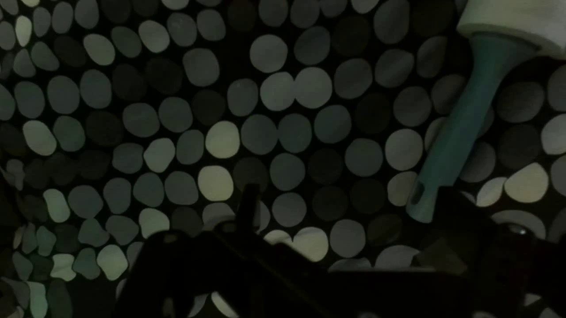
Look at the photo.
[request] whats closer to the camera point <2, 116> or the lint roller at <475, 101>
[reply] Closer: the lint roller at <475, 101>
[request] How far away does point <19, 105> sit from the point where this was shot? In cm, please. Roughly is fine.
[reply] About 26 centimetres.
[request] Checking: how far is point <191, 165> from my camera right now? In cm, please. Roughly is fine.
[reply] 26 centimetres or so.
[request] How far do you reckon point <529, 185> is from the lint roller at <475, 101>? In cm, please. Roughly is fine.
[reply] It's about 8 centimetres.
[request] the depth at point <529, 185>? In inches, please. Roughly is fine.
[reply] 9 inches.
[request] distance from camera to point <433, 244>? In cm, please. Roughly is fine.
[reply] Point <433, 244> sits about 25 centimetres away.
